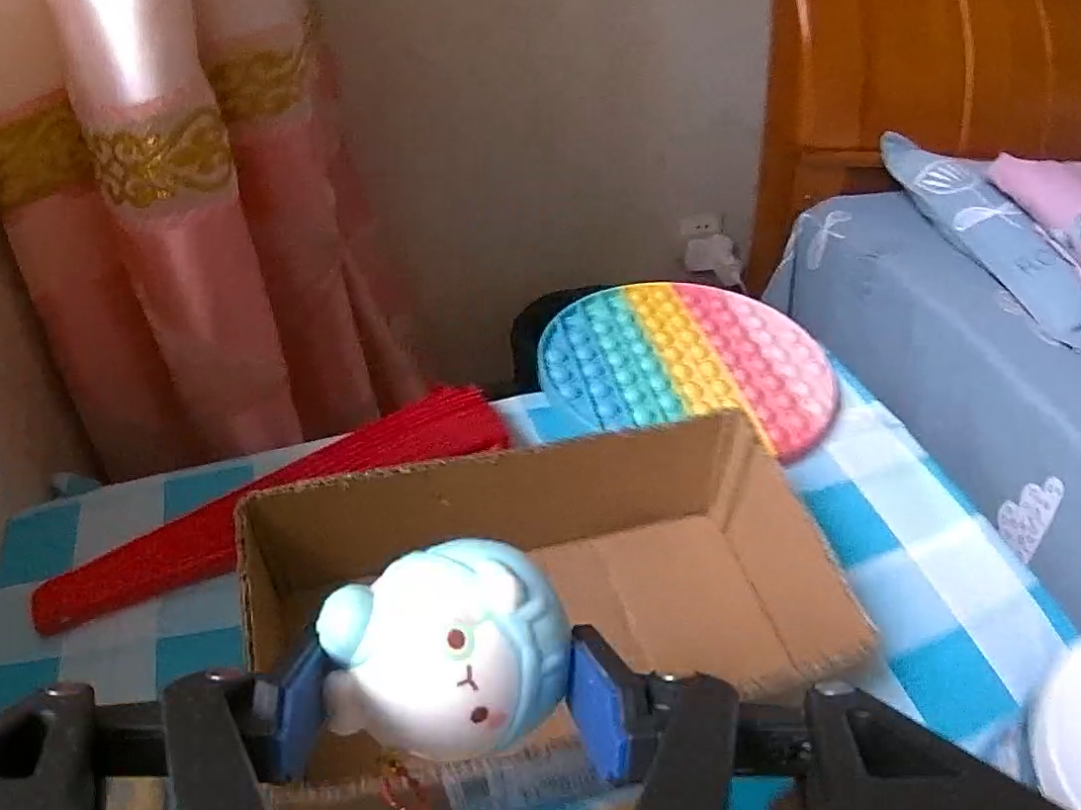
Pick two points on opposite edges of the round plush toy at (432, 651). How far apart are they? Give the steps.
True size ≈ 4.3 cm
Edge pixels: (337, 663), (570, 636)
Size in pixels = √((570 − 337)² + (663 − 636)²) = 235 px
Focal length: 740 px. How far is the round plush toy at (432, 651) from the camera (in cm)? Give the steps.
Distance = focal length × true size ÷ size in pixels = 740 × 4.3 ÷ 235 = 13.5 cm
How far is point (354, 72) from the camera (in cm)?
89.2
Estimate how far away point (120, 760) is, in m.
0.09
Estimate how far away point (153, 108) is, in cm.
33.8
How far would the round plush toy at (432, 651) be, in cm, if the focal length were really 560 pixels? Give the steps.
Distance = focal length × true size ÷ size in pixels = 560 × 4.3 ÷ 235 = 10.2 cm
